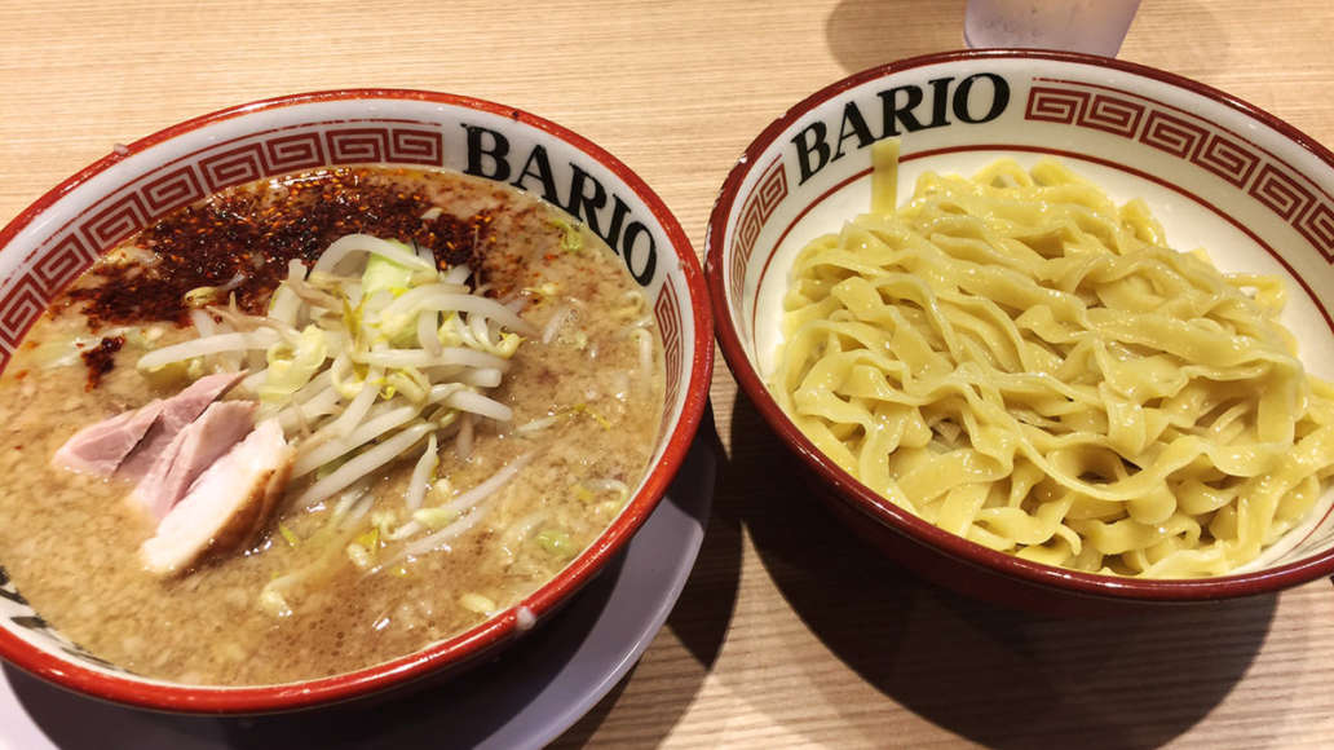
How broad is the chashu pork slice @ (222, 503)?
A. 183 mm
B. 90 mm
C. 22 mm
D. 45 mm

C

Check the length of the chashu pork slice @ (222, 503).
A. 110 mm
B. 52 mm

B

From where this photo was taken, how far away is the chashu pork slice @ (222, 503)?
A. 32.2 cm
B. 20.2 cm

A

